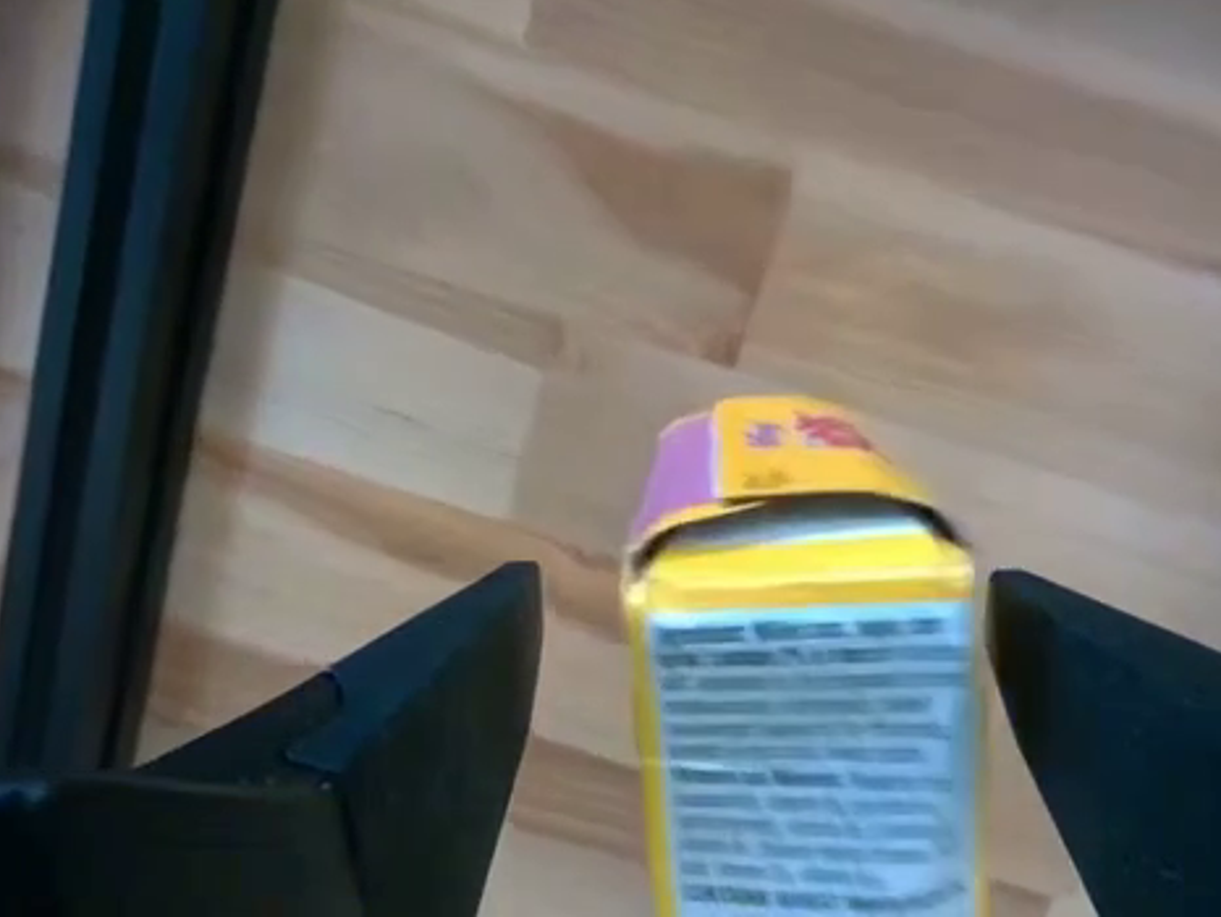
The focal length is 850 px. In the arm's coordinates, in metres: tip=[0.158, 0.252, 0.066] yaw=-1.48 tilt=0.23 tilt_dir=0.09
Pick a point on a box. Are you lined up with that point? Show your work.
Box: pixel (805, 682)
Where the gripper would land: (767, 602)
Gap right in the image ≈ 0.002 m
Gap up in the image ≈ -0.002 m
Image right, in the arm's axes = (cos(yaw), sin(yaw)) = (cos(-1.48), sin(-1.48)) = (0.091, -0.996)
Image up, in the arm's axes = (-sin(yaw), cos(yaw)) = (0.996, 0.091)
Move = gap right × image right + gap up × image up = 0.002 × (0.091, -0.996) + (-0.002) × (0.996, 0.091) = (-0.002, -0.002) m
Goal = tip + move = (0.158, 0.252) + (-0.002, -0.002) = (0.156, 0.250) m
Length of the move = √((-0.002)² + (-0.002)²) = 0.003 m
Lined up (within 0.02 m)? 0.003 < 0.02, so yes
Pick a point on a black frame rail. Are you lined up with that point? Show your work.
Black frame rail: pixel (77, 370)
Where the gripper would land: (767, 602)
Gap right in the image ≈ -0.116 m
Gap up in the image ≈ 0.029 m
Image right, in the arm's axes = (cos(yaw), sin(yaw)) = (cos(-1.48), sin(-1.48)) = (0.091, -0.996)
Image up, in the arm's axes = (-sin(yaw), cos(yaw)) = (0.996, 0.091)
Move = gap right × image right + gap up × image up = -0.116 × (0.091, -0.996) + 0.029 × (0.996, 0.091) = (0.018, 0.118) m
Goal = tip + move = (0.158, 0.252) + (0.018, 0.118) = (0.176, 0.370) m
Length of the move = √(0.018² + 0.118²) = 0.119 m
Lined up (within 0.02 m)? 0.119 ≥ 0.02, so no
